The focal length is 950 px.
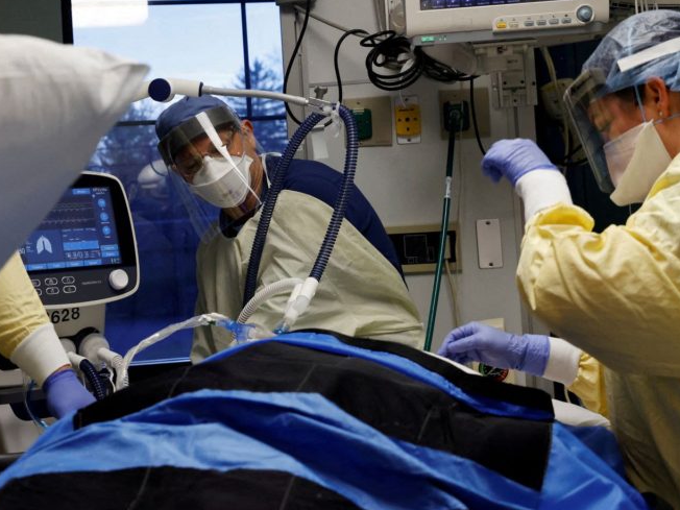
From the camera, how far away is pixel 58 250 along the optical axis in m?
2.28

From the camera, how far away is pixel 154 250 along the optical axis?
4187 millimetres

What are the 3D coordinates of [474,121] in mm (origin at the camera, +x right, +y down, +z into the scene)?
(436, -434, 3079)

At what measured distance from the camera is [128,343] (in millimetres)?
4225

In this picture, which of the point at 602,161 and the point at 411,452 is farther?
the point at 602,161

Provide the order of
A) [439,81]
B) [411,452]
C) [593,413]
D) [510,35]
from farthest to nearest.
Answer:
[439,81] > [510,35] > [593,413] > [411,452]

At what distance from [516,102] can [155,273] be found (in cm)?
191

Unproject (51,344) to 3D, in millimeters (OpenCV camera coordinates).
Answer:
(-544, 169, 1794)

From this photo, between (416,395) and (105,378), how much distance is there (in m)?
0.95

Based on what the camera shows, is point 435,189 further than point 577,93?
Yes

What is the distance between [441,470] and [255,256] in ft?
3.77

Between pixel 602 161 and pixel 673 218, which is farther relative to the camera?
pixel 602 161

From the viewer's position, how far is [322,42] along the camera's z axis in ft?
10.1

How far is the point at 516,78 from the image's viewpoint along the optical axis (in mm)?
2994

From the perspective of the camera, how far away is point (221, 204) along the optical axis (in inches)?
92.2

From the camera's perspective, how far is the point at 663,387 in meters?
1.36

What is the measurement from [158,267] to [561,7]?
2.28m

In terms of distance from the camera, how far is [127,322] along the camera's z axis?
4199 mm

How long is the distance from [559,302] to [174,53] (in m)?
3.12

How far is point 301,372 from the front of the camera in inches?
51.0

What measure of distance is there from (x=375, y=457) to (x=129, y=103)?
1.85ft

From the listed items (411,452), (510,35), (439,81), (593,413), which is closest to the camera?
(411,452)

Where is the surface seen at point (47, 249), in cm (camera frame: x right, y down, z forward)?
(-70, -1, 227)
